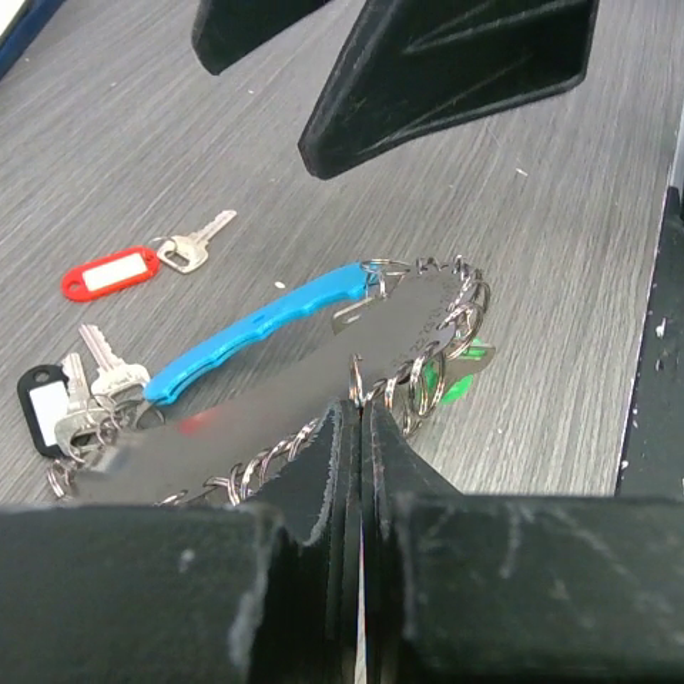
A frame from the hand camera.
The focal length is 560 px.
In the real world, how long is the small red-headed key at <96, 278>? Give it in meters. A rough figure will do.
0.05 meters
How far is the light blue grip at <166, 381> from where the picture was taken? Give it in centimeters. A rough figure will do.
25 centimeters
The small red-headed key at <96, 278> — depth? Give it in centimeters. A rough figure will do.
28 centimeters
